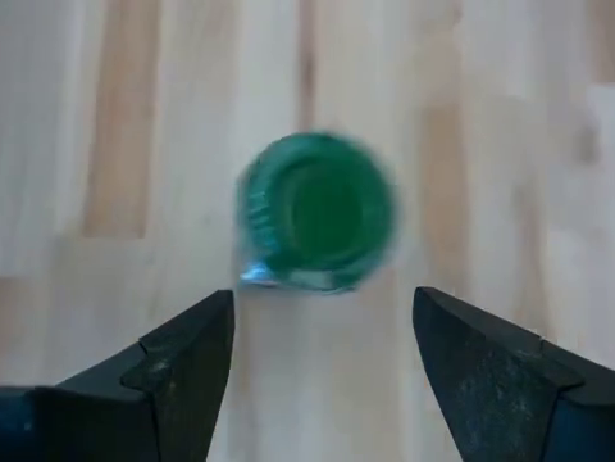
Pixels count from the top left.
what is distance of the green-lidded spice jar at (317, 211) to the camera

~10.6 centimeters.

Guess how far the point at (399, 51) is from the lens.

~24.6 centimeters.

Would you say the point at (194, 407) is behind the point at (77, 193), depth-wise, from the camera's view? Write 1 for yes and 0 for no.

0

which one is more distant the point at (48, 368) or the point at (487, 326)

The point at (48, 368).

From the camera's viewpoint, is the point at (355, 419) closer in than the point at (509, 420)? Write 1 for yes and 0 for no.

0

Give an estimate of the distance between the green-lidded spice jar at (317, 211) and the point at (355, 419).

~14.1 centimeters.

